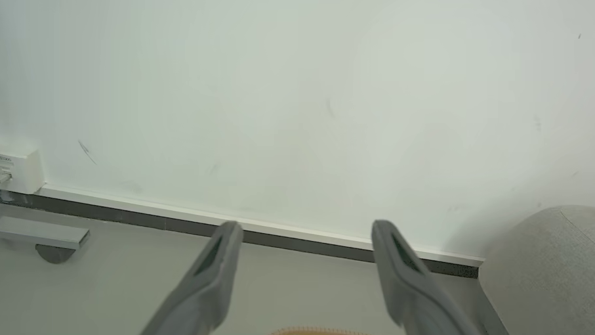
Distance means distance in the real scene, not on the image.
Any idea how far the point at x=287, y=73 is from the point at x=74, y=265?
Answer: 56.5 cm
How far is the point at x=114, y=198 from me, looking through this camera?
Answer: 71.9 cm
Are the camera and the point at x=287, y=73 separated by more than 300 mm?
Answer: Yes
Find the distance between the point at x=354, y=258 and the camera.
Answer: 81.7 cm
